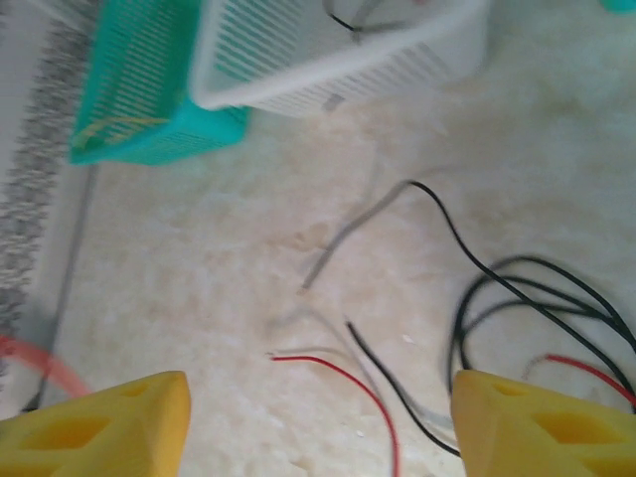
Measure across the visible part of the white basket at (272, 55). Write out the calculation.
Actual span ≈ 24.6 cm
Edge pixels: (194, 58), (482, 58)
Span in pixels = 482 - 194 = 288 px
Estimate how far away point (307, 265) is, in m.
0.361
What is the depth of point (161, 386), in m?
0.080
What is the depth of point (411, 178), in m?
0.317
